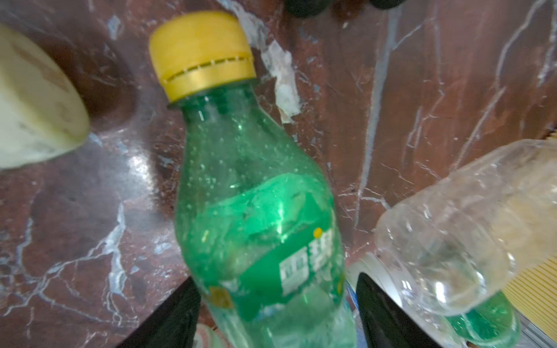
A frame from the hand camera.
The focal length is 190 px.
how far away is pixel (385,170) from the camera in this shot Roughly 0.132 m from the viewpoint.
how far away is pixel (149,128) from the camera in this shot Roughly 0.081 m from the viewpoint.
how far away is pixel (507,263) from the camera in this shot Roughly 0.100 m from the viewpoint.
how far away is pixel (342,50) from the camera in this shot Roughly 0.091 m from the viewpoint.
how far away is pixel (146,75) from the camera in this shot Roughly 0.073 m from the viewpoint.
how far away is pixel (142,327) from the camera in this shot Roughly 0.063 m from the viewpoint.
